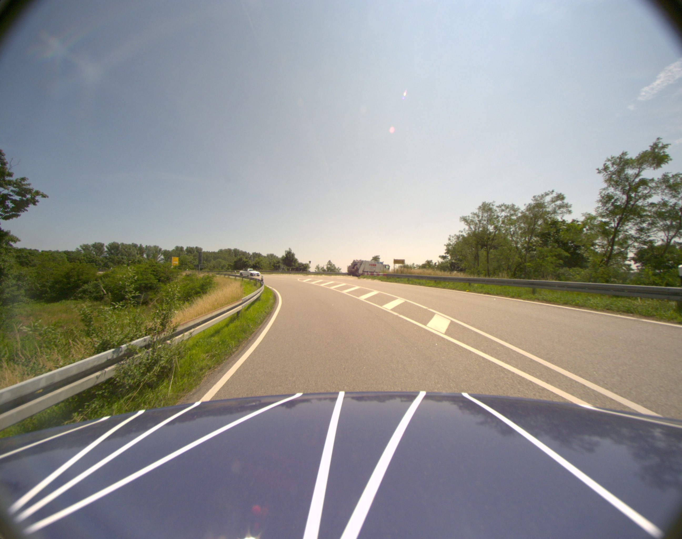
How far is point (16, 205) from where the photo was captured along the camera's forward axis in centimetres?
2426

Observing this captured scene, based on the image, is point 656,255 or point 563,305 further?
point 656,255

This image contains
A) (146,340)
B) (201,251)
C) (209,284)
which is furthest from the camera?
(201,251)

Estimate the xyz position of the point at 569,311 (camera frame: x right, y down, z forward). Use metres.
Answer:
(7.27, 1.24, 7.66)

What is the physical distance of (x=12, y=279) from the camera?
25170mm

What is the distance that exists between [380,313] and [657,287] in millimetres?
10597

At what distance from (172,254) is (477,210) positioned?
73.1 metres

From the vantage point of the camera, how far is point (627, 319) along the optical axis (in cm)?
626

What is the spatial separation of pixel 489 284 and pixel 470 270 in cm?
1529

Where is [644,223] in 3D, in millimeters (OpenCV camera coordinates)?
(13679, -2187, 10842)

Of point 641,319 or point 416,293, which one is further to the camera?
point 416,293

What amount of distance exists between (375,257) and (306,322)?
6704 centimetres

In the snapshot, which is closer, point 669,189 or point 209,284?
point 669,189

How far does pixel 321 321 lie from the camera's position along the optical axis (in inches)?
308

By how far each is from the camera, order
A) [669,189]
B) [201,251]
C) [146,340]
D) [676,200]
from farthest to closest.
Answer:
[201,251]
[676,200]
[669,189]
[146,340]

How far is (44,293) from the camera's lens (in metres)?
41.4

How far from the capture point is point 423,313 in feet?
27.5

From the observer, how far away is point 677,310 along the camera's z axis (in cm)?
567

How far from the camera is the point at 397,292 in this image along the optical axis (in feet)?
50.5

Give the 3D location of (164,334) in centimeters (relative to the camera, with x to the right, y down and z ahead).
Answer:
(-268, 94, 360)

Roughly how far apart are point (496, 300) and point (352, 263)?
38895mm

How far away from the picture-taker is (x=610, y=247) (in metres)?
12.4

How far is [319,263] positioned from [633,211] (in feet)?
214
